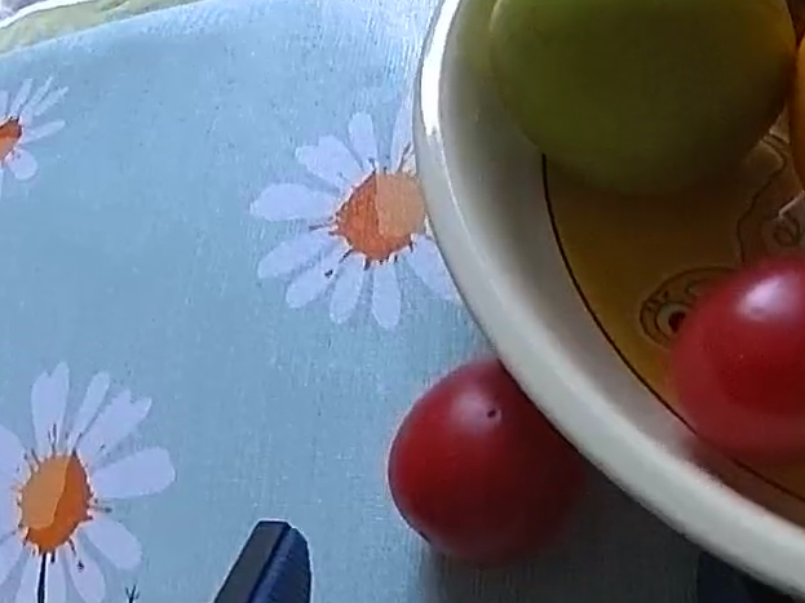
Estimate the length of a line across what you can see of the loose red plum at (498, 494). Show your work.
True size: about 2.9 cm
Edges: (417, 401), (543, 546)
Size in pixels = sqrt((543 - 417)^2 + (546 - 401)^2) = 192 px
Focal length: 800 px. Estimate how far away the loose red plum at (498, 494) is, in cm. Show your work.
Depth = focal length * true size / size in pixels = 800 * 2.9 / 192 = 12.1 cm
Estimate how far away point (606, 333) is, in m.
0.14
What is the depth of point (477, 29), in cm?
14.4
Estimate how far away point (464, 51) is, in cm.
14.0
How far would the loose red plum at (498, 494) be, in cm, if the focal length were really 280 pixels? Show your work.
Depth = focal length * true size / size in pixels = 280 * 2.9 / 192 = 4.2 cm
